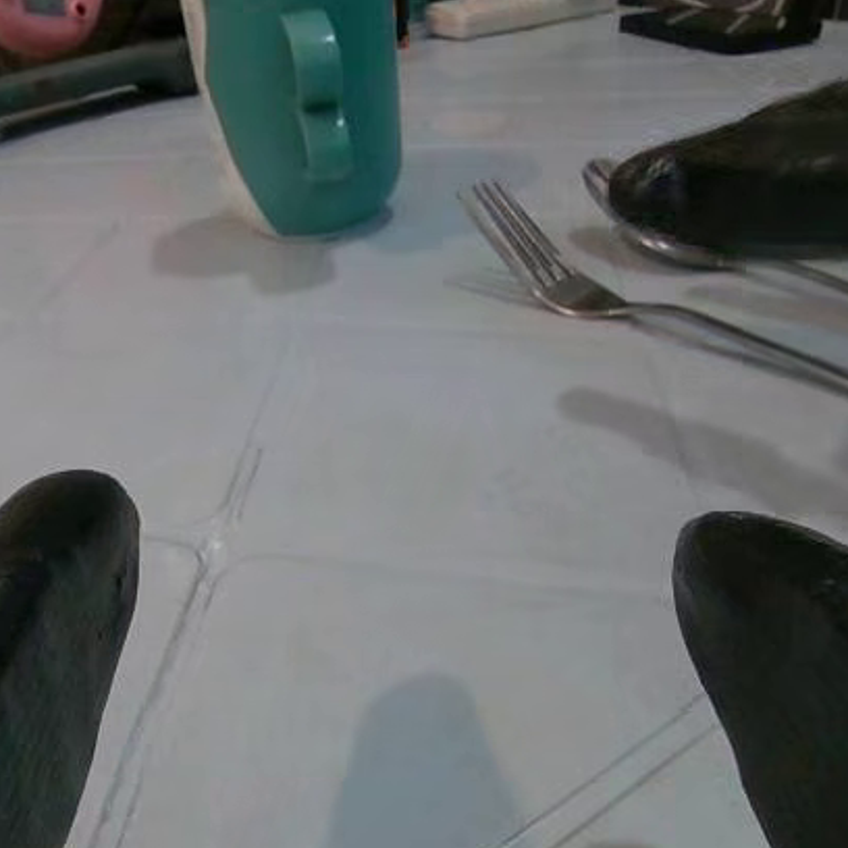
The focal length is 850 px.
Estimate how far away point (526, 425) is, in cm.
21.7
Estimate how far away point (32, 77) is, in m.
0.55
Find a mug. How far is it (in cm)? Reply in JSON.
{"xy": [294, 96], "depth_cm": 28.2}
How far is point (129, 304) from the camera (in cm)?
30.9
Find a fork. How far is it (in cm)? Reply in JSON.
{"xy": [676, 310], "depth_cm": 25.5}
